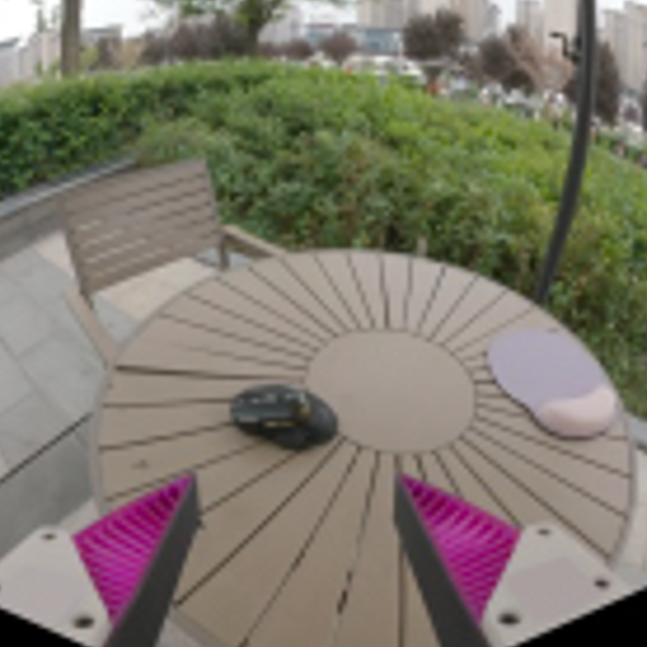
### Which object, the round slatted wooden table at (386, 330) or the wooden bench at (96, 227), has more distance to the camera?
The wooden bench

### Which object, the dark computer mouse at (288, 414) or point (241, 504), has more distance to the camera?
The dark computer mouse at (288, 414)

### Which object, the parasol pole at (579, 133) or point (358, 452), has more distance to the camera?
The parasol pole at (579, 133)

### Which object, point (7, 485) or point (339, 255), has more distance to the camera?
Point (7, 485)

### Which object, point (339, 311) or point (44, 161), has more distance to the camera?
Point (44, 161)

